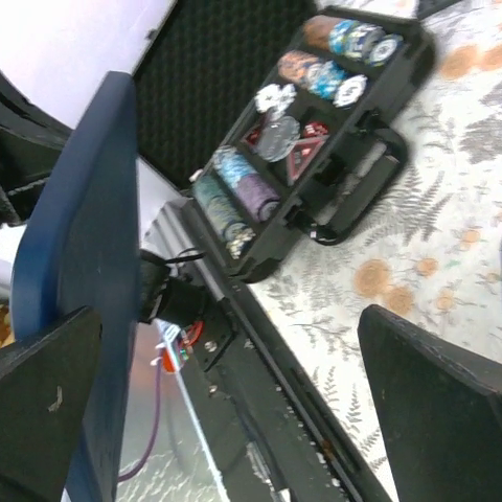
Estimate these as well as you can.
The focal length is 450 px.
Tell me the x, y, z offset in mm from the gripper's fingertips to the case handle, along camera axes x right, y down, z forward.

(101, -41, 327)

